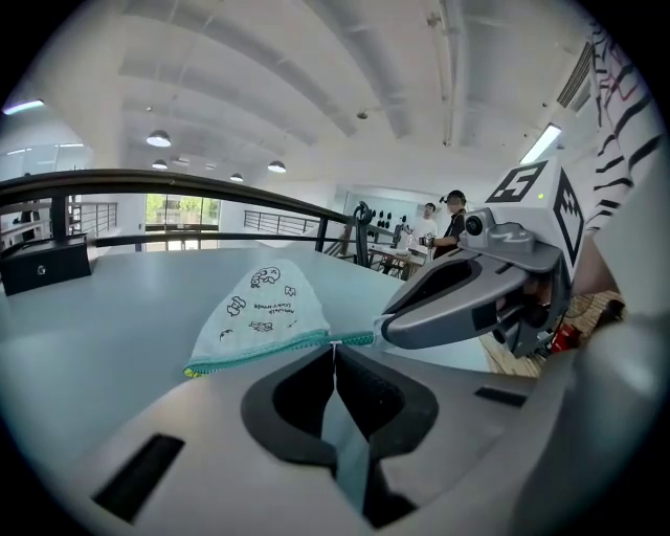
Is the spot at x=318, y=128 in excess of 2.7 m from the lens? Answer yes or no.
yes
Estimate the camera's range to the spot at x=241, y=227.
6.75 m
For this image, is the spot at x=337, y=205 less than 3 m away from the camera? Answer yes or no.
no
How far is the spot at x=322, y=120 from where the picture was taken?
3.48 m
The spot at x=385, y=215 — depth?
5.35 m
Straight-line distance, the spot at x=356, y=169 to the spot at x=337, y=205?
1.44 m
